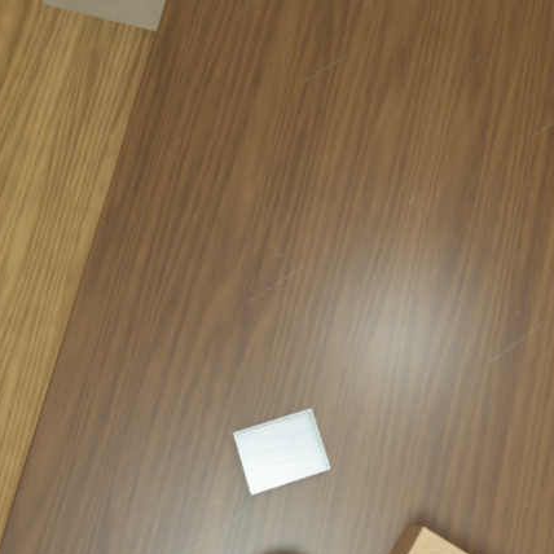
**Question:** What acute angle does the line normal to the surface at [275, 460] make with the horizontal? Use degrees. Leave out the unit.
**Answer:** 90

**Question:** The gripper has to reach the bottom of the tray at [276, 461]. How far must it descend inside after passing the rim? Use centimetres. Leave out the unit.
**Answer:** 1

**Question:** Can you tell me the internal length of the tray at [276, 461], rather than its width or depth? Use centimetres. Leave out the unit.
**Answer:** 8

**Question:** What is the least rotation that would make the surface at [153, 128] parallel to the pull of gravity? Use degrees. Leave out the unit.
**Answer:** 90

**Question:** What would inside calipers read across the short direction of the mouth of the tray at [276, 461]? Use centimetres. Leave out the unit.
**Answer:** 6

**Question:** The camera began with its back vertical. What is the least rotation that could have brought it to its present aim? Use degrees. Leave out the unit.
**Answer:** 75

